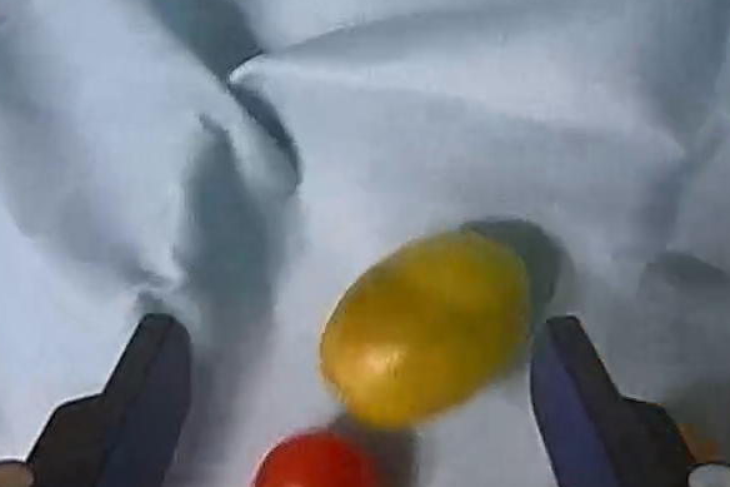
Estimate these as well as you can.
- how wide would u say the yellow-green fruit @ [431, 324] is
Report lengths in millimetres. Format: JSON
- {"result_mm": 44}
